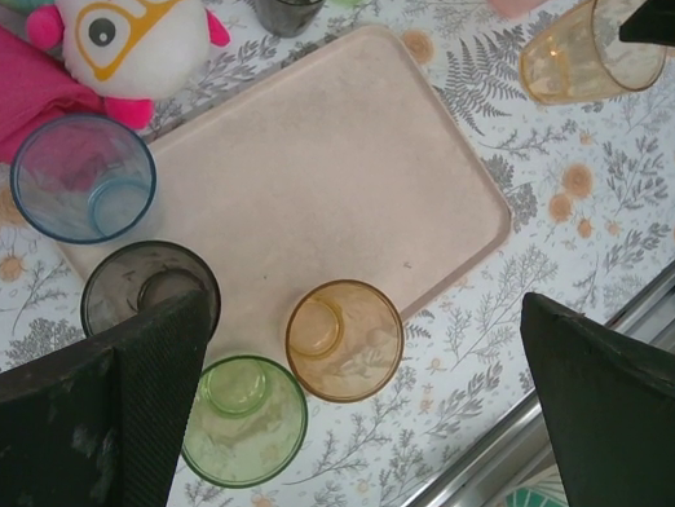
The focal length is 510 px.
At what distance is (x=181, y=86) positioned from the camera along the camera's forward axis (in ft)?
1.423

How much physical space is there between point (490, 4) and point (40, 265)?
20.88 inches

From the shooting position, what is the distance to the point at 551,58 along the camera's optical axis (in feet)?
1.277

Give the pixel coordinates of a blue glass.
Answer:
(83, 179)

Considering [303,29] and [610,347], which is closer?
[610,347]

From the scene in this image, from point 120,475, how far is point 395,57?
50.1 cm

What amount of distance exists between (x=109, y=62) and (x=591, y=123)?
50.9cm

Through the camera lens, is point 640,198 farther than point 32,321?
Yes

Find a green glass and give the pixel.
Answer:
(245, 420)

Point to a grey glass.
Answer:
[150, 295]

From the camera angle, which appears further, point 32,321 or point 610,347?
point 32,321

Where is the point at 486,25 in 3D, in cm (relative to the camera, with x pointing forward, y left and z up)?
(55.4, -16.8, 25.7)

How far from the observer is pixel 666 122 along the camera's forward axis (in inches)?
23.60

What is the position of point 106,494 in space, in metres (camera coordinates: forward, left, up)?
(0.095, 0.042, -0.044)

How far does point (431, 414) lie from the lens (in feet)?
1.658

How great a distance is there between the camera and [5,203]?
0.437 metres

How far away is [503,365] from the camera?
0.526 m

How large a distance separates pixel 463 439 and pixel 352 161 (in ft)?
0.989

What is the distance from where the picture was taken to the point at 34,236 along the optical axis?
1.444 ft

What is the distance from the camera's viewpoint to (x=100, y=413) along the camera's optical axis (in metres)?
0.092

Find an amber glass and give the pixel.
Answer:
[590, 43]

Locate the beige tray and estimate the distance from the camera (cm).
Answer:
(325, 172), 49.7 cm
